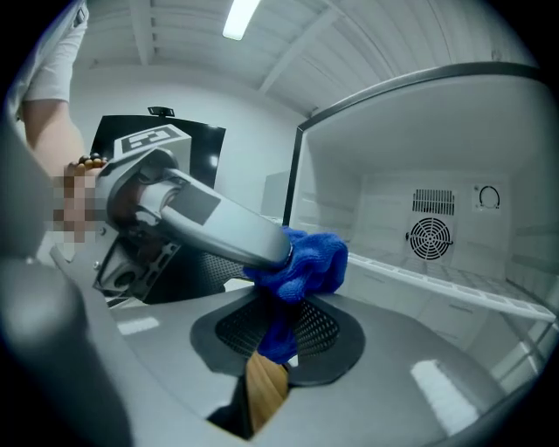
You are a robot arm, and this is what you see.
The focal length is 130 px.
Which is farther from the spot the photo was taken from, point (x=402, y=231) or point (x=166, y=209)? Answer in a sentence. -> Point (x=402, y=231), it's more distant.
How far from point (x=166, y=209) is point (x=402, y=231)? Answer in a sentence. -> That's roughly 36.0cm.
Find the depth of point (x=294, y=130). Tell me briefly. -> About 179.5cm from the camera.
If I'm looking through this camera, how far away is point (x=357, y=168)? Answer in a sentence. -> The depth is 27.5cm.
